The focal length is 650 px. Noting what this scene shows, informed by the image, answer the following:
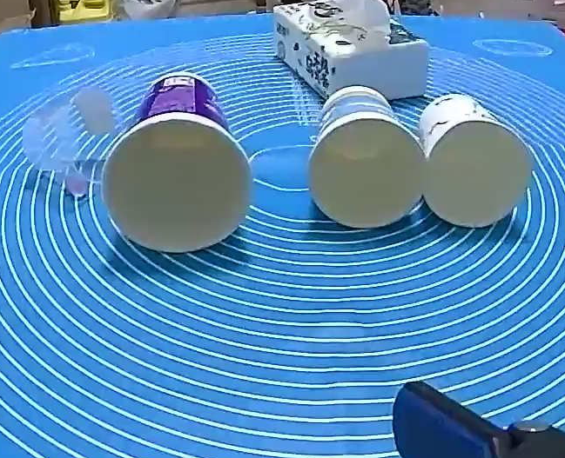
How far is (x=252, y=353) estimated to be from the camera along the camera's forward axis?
299 millimetres

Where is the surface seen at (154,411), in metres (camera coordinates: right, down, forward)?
(-0.054, 0.079, 0.269)

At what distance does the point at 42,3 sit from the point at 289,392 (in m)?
1.39

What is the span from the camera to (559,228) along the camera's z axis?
384 mm

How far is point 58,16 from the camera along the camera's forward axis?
1538 millimetres

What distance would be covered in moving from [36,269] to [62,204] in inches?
2.54

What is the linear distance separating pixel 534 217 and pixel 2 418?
32.6 centimetres

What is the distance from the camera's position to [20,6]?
1271 millimetres

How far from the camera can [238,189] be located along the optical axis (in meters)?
0.34

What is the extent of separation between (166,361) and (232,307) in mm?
48

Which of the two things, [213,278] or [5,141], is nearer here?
[213,278]

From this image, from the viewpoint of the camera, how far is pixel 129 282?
1.105ft

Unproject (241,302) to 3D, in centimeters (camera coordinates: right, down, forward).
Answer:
(-2.0, 3.7, 32.7)

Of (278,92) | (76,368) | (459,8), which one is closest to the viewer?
(76,368)

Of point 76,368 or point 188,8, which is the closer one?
point 76,368

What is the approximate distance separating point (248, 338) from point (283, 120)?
22.9cm

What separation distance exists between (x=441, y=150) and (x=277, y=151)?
133mm

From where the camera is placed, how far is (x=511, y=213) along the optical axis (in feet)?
1.23

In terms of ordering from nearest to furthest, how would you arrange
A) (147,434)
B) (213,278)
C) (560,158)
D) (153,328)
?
1. (147,434)
2. (153,328)
3. (213,278)
4. (560,158)

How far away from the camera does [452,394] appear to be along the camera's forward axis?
279 millimetres

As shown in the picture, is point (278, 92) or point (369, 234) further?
point (278, 92)

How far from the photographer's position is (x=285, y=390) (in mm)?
280

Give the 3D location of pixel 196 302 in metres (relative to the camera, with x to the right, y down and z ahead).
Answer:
(-0.043, 0.037, 0.326)
